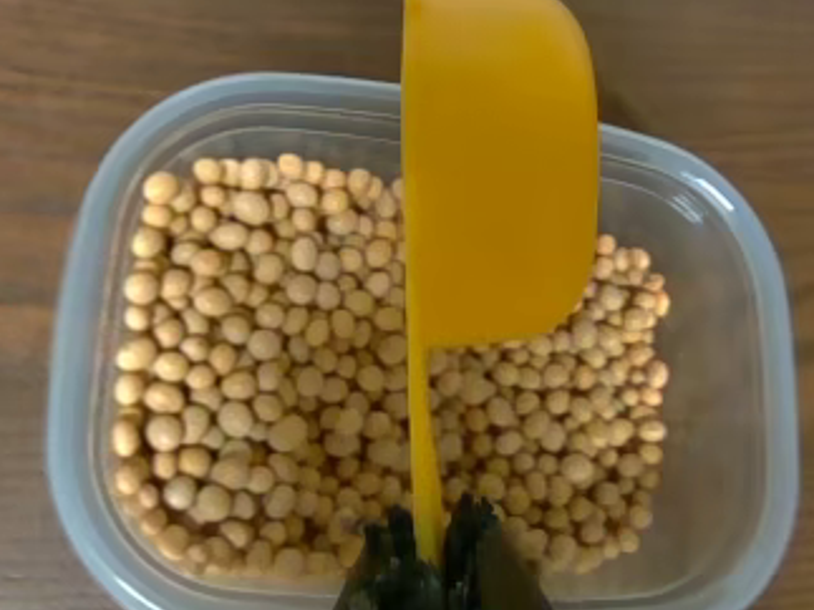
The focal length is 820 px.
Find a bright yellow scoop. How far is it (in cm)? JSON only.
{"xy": [502, 122], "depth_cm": 11.6}
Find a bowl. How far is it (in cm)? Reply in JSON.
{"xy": [669, 591], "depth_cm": 18.0}
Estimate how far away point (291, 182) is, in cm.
18.9
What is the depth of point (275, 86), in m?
0.171
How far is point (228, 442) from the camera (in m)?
0.172
